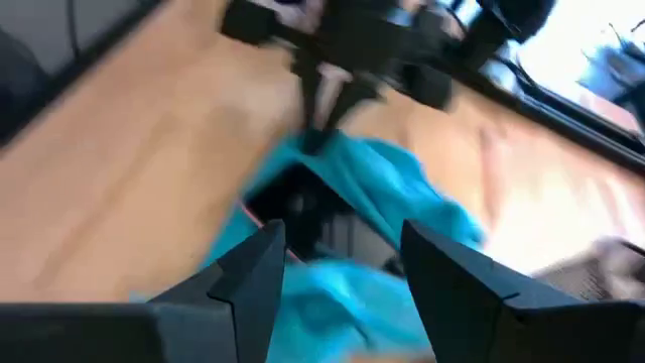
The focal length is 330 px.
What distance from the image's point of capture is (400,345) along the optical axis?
0.787ft

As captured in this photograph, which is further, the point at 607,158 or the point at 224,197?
the point at 607,158

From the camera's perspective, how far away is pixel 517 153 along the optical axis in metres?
0.433

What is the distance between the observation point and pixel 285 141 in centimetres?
29.8

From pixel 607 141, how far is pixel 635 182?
3.05 inches

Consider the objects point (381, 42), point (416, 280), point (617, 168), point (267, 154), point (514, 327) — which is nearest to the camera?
point (514, 327)

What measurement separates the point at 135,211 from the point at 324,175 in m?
0.144

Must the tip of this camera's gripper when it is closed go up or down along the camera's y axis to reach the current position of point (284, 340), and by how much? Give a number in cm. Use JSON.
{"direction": "down", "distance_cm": 8.5}

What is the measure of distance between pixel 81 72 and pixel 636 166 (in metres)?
0.742

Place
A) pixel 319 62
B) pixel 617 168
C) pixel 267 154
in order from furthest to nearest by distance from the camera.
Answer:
pixel 617 168, pixel 267 154, pixel 319 62

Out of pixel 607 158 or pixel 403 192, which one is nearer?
pixel 403 192

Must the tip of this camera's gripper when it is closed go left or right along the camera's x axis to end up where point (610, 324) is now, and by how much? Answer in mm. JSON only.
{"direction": "right", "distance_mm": 24}

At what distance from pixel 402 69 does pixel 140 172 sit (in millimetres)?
214

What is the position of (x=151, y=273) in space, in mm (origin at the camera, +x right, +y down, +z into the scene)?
(-109, 59, 210)

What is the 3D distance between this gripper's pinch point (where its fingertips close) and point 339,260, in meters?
0.142

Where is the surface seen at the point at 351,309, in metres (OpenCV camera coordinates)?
(0.021, 0.087, 0.225)

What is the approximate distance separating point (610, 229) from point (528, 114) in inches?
7.39

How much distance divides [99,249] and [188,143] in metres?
0.102

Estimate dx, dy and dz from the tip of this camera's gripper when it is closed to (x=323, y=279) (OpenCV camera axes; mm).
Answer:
(-9, 48, 113)

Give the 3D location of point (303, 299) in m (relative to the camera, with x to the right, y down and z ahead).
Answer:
(-0.012, 0.080, 0.223)

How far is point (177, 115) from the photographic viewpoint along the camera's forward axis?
0.278m

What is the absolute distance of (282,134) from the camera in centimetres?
30.8

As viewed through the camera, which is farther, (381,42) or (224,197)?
(224,197)

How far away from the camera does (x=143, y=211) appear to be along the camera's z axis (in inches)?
8.99

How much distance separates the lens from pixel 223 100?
30.4 cm

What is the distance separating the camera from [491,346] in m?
0.061

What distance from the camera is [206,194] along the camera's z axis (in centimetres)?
25.1
